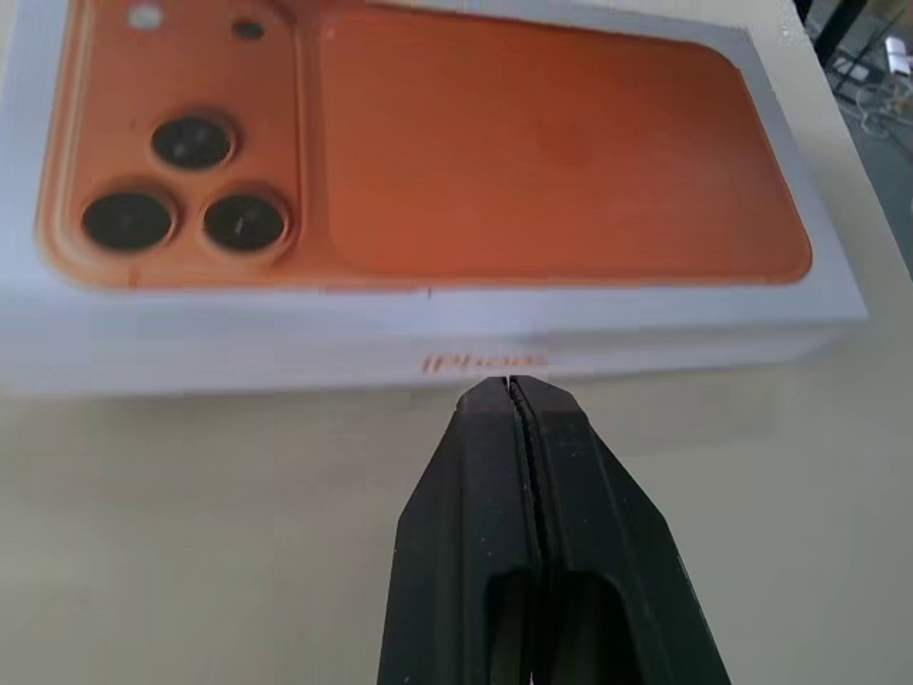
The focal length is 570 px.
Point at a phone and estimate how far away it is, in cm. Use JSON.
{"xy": [246, 143], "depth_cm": 10.1}
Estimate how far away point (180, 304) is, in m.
0.090
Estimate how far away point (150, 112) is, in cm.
9.8
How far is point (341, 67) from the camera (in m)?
0.113
